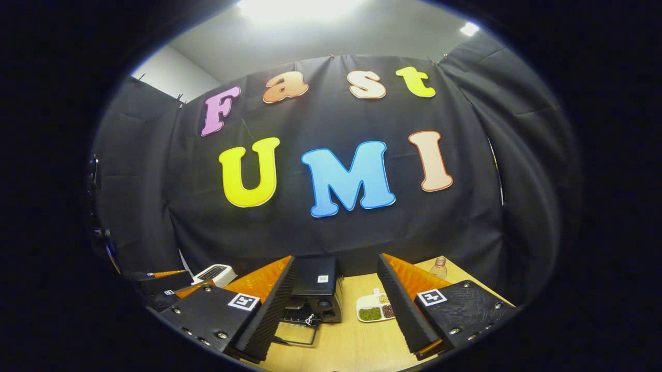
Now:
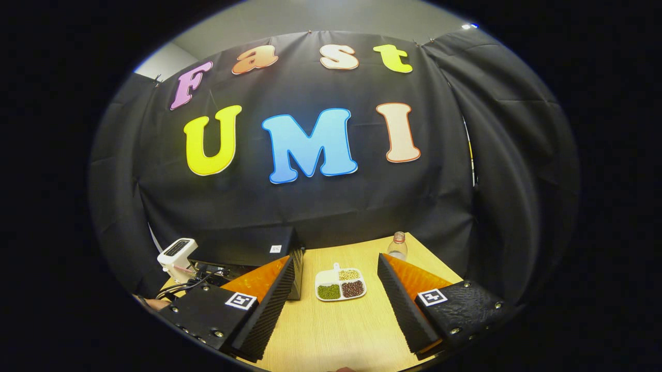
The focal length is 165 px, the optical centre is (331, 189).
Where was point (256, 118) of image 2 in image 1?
[294, 151]
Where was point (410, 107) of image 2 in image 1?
[439, 134]
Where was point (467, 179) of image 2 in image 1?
[496, 198]
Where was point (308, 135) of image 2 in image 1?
[347, 169]
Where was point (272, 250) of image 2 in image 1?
[319, 280]
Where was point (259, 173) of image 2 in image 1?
[301, 206]
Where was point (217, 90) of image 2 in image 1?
[251, 119]
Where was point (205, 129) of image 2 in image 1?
[242, 161]
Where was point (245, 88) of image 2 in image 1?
[279, 119]
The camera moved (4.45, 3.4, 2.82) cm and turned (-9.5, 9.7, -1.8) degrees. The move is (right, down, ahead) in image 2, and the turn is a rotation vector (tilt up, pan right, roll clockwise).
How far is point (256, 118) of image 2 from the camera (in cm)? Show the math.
Same point in image 1: (294, 151)
Lens distortion: too large to triangulate
Depth ≈ 50.1 cm
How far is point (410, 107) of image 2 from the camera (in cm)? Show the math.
Same point in image 1: (439, 134)
Lens distortion: too large to triangulate
Depth ≈ 53.1 cm
